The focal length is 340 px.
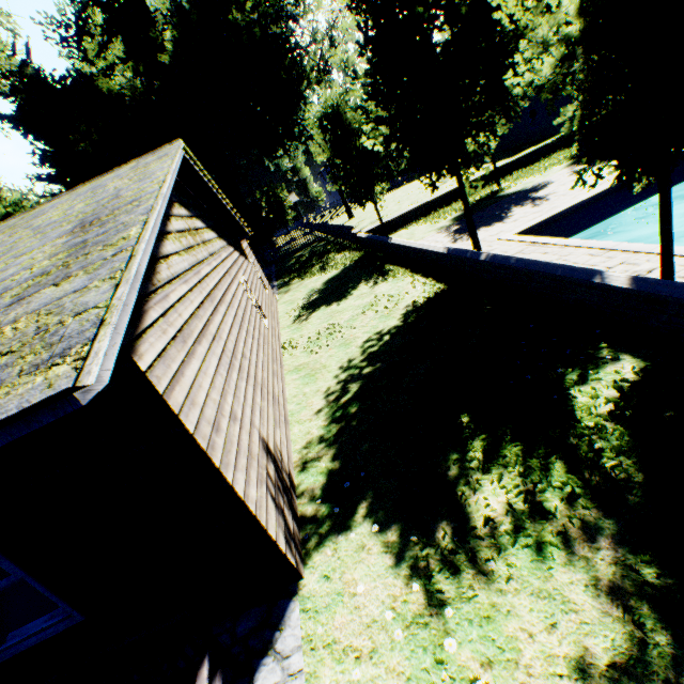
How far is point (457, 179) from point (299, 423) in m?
8.12

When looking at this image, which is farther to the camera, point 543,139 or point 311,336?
point 543,139

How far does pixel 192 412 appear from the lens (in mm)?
3346

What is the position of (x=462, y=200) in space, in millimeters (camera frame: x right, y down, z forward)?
(3535, -4163, 10055)

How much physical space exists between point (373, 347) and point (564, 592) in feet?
19.7

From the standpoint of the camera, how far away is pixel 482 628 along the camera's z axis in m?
2.96

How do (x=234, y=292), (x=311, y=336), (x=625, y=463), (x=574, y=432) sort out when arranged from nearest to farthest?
1. (x=625, y=463)
2. (x=574, y=432)
3. (x=234, y=292)
4. (x=311, y=336)

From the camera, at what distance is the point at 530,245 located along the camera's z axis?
9.98m

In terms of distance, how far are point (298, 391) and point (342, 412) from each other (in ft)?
5.93

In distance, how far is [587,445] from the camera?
395 cm

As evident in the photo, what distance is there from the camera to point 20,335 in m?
1.75

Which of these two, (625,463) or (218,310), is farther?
(218,310)

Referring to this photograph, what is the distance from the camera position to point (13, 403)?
1.25m

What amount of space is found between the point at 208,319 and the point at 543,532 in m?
4.98

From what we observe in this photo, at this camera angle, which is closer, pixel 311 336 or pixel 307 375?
pixel 307 375

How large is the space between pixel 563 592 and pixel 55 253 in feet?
17.3

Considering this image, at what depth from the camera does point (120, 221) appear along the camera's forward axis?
3.02m

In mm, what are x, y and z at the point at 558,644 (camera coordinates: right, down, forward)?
(1702, 2383, 2689)

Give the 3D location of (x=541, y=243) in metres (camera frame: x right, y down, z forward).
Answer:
(5.65, -2.80, 9.70)

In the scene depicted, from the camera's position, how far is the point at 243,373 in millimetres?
5602

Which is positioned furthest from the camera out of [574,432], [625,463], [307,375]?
[307,375]

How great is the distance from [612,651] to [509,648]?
72 centimetres

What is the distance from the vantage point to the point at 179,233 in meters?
5.91
